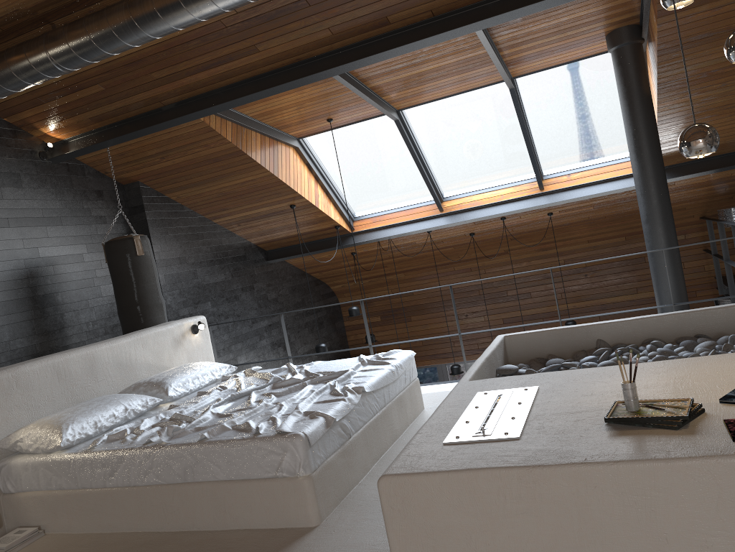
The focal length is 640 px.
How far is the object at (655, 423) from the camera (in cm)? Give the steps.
Endpoints: (614, 423), (704, 408)
Physical size ≈ 33.0 cm
Size in pixels = √((704 − 614)² + (423 − 408)²) = 91 px
Depth = focal length × physical size / size in pixels = 640 × 33.0 / 91 = 232.1 cm
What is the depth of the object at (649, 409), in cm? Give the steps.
Endpoints: (609, 410), (691, 408)
Physical size ≈ 30.0 cm
Size in pixels = √((691 − 609)² + (410 − 408)²) = 82 px
Depth = focal length × physical size / size in pixels = 640 × 30.0 / 82 = 234.1 cm
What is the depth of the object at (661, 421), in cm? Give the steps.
Endpoints: (607, 417), (699, 416)
Physical size ≈ 33.7 cm
Size in pixels = √((699 − 607)² + (417 − 416)²) = 92 px
Depth = focal length × physical size / size in pixels = 640 × 33.7 / 92 = 234.4 cm
